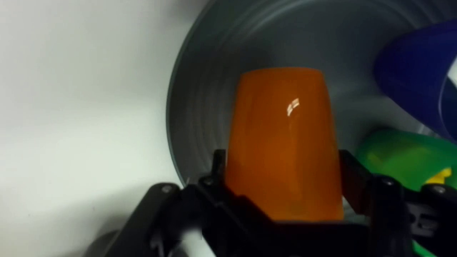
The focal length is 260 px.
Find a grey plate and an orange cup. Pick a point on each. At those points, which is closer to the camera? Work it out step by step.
Grey plate: pixel (324, 35), depth ≈ 19.7 cm
Orange cup: pixel (283, 169), depth ≈ 13.6 cm
Compare the depths: 13.6 < 19.7
Answer: orange cup
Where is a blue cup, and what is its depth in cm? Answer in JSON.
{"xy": [415, 61], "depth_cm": 16.0}
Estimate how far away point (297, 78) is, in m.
0.147
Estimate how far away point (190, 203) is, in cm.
11.4
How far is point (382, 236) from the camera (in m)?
0.079
